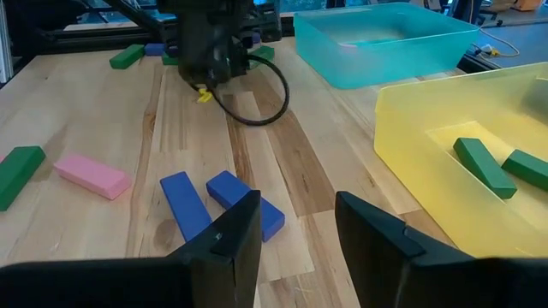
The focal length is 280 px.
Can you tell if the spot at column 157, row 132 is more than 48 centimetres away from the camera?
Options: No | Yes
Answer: No
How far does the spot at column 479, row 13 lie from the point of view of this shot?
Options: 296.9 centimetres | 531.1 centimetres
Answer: 296.9 centimetres
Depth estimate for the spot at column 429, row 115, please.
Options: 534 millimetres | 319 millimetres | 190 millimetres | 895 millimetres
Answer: 319 millimetres
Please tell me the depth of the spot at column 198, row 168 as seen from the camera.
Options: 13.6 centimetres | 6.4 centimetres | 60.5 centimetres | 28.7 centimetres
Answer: 28.7 centimetres
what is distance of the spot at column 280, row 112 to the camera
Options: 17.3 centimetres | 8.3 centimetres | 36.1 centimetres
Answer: 36.1 centimetres
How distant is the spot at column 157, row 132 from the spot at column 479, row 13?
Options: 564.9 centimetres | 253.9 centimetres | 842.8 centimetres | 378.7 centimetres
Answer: 378.7 centimetres
